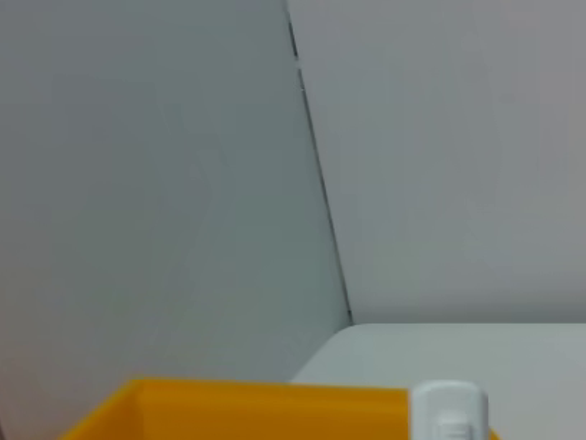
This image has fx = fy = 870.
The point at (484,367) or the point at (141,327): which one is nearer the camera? The point at (141,327)
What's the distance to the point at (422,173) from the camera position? Around 728mm
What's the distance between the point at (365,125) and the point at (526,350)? Around 218mm
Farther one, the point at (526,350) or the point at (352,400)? The point at (526,350)
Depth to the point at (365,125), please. Around 731mm
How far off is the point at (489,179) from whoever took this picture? Around 710mm
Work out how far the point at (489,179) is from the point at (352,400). Around 355mm
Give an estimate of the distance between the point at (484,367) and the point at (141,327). Around 268mm
